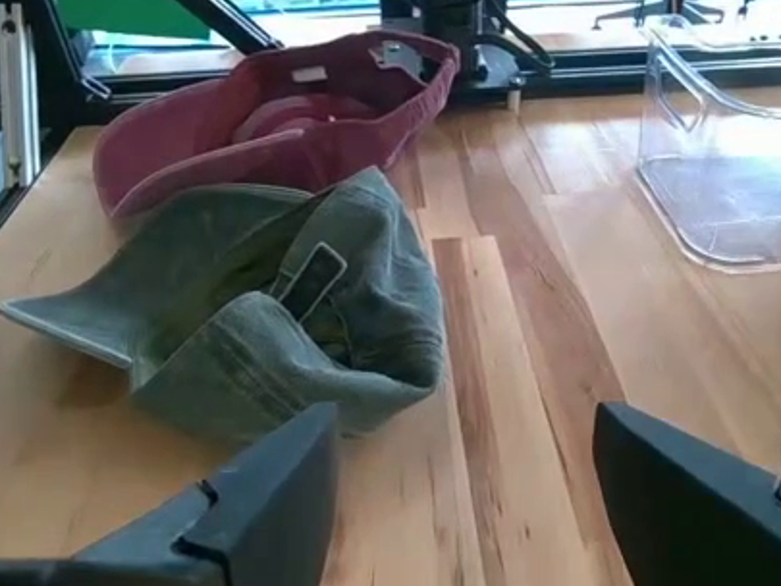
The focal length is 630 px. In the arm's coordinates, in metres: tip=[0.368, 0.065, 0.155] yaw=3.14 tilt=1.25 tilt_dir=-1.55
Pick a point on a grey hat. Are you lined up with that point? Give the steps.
Grey hat: at (259, 307)
Where the gripper would land, going straight down: below the picture
Error right in the picture ≈ -0.081 m
Error up in the picture ≈ 0.131 m
Picture right, in the arm's axes = (cos(yaw), sin(yaw)) = (cos(3.14), sin(3.14)) = (-1.000, 0.002)
Picture up, in the arm's axes = (-sin(yaw), cos(yaw)) = (-0.002, -1.000)
Move = error right · picture right + error up · picture up = -0.081 · (-1.000, 0.002) + 0.131 · (-0.002, -1.000) = (0.081, -0.131) m
Target = tip + move = (0.368, 0.065) + (0.081, -0.131) = (0.449, -0.066) m
Length of the move = √(0.081² + (-0.131)²) = 0.154 m
Lined up (within 0.02 m)? 0.154 ≥ 0.02, so no
